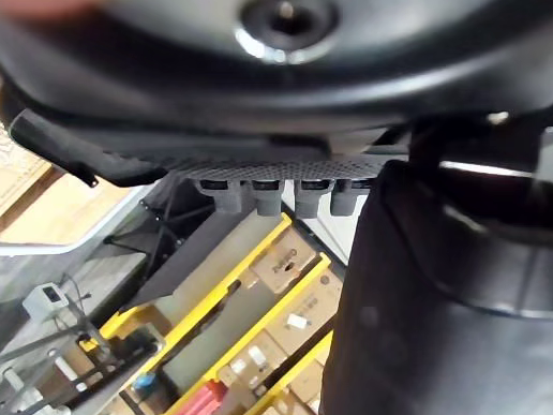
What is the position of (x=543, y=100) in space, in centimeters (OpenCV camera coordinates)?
(4.0, -1.6, 4.8)

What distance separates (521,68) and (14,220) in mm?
603

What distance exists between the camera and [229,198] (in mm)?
122

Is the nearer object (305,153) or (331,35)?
(331,35)

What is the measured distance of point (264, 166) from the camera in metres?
0.083

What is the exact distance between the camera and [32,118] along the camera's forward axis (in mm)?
363

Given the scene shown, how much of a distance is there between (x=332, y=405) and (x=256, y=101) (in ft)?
0.236

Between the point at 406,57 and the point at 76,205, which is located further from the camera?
the point at 76,205

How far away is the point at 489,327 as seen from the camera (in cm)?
4.5

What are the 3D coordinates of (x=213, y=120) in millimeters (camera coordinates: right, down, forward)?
(-11, -15, 60)

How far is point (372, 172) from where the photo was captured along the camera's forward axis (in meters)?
0.085

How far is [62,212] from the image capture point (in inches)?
21.58

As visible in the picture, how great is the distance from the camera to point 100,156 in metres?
0.473

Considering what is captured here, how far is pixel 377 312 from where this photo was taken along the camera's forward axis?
0.202ft

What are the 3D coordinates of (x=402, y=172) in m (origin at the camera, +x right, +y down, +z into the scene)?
(0.024, -0.007, 0.060)

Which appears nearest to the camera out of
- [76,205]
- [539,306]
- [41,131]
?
[539,306]

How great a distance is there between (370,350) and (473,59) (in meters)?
0.053

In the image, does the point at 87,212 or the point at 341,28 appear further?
the point at 87,212

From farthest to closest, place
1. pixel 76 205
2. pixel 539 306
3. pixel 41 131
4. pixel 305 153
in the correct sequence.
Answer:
pixel 76 205 → pixel 41 131 → pixel 305 153 → pixel 539 306

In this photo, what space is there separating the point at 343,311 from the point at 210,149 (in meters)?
0.049

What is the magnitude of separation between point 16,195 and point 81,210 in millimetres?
125

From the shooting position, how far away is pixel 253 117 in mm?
59

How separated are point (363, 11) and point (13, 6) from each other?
48 mm
